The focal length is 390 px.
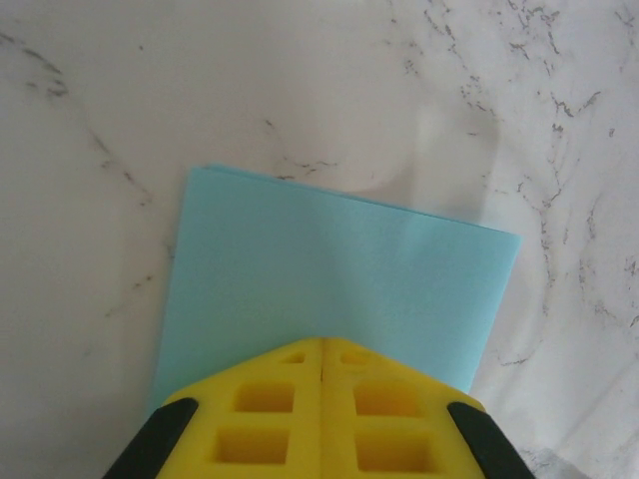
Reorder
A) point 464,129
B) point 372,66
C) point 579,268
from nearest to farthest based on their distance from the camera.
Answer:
point 372,66 → point 464,129 → point 579,268

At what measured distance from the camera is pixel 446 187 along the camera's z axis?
10.3cm

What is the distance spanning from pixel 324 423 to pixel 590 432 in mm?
238

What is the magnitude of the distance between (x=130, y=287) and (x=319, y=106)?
0.048m

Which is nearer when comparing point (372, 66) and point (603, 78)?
point (372, 66)

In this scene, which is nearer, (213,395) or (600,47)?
(213,395)

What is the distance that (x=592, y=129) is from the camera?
138mm

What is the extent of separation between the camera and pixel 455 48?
93 mm

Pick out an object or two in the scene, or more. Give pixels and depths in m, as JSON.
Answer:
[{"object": "sheet", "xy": [339, 270], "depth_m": 0.088}]

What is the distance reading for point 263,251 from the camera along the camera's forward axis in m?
0.077

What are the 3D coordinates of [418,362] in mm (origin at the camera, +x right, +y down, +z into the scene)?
(29, 36, 113)

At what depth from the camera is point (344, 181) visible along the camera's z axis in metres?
0.085

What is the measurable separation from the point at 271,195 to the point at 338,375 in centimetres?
3.6

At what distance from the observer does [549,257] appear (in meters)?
0.144

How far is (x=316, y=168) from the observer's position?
0.264 feet

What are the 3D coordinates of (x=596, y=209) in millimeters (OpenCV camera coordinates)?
(112, -12, 156)

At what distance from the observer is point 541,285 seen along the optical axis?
0.145 metres

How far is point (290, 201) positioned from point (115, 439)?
0.055m
